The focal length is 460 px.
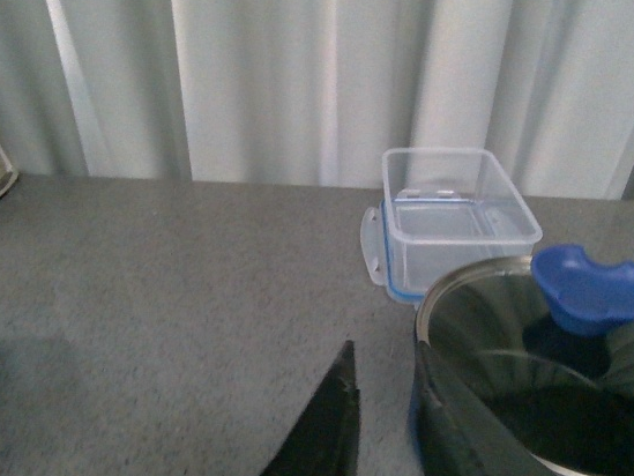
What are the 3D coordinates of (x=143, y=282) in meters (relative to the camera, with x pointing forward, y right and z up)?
(0.462, -0.171, -0.044)

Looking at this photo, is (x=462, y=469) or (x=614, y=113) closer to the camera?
(x=462, y=469)

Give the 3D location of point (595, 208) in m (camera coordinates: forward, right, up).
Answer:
(0.591, 0.369, 0.039)

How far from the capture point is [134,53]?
0.589 m

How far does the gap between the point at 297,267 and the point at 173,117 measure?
12.38 inches

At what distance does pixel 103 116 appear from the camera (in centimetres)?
61.9

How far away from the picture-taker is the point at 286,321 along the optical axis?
0.407 meters

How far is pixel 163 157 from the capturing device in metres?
0.669

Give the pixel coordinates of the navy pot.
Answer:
[568, 429]

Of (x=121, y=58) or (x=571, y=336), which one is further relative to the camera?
(x=121, y=58)

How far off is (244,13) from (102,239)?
309mm

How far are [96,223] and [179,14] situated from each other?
263 mm

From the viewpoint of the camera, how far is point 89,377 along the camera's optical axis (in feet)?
1.168

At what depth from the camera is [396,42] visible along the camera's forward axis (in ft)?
1.777

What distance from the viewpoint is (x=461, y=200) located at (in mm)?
598

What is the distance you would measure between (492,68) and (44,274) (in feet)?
1.768

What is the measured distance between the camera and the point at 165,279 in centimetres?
46.5

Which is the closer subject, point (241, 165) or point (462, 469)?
point (462, 469)
